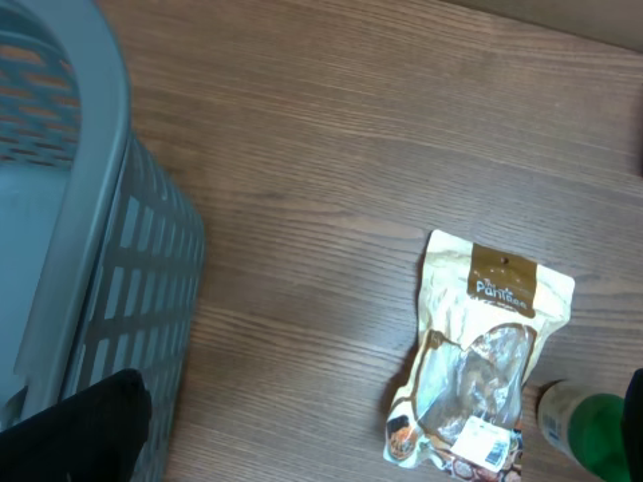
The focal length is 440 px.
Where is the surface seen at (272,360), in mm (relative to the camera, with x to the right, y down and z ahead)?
(-46, 116, 428)

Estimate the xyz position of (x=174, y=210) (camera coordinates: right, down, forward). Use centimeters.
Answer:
(-9.9, -2.1, 30.8)

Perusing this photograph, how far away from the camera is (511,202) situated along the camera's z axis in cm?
43.4

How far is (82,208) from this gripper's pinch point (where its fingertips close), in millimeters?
125

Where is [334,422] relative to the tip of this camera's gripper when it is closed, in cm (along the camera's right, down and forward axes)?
(0.4, 14.0, 32.2)

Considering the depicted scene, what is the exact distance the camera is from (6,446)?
65 mm

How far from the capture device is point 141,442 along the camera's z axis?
0.095 metres

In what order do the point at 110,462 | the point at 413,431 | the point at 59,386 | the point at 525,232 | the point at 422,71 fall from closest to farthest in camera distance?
the point at 110,462, the point at 59,386, the point at 413,431, the point at 525,232, the point at 422,71

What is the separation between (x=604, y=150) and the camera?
1.427 feet

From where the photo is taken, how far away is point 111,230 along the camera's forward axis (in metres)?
0.216

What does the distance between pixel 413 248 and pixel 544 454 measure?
23.8 cm

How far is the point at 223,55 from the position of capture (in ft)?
1.554

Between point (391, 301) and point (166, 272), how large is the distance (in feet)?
0.708

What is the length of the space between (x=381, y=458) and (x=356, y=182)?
0.890ft

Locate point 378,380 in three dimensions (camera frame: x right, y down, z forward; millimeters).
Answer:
(56, 136, 419)

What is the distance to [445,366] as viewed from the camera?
0.404 meters

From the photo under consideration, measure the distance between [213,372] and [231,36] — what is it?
349 mm

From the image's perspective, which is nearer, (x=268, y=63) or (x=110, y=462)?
(x=110, y=462)

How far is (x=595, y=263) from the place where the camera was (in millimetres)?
420

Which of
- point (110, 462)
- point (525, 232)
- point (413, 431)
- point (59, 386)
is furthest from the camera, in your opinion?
point (525, 232)

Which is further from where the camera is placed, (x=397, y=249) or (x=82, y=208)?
(x=397, y=249)

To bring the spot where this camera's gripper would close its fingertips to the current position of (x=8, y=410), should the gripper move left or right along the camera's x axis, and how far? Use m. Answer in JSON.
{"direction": "left", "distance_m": 0.114}

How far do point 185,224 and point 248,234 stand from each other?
111 millimetres

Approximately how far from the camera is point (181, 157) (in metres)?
0.461

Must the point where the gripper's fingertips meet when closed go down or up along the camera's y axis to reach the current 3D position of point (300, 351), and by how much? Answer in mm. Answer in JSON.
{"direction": "down", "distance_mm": 74}

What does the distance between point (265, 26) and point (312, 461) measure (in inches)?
17.65

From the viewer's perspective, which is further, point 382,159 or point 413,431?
point 382,159
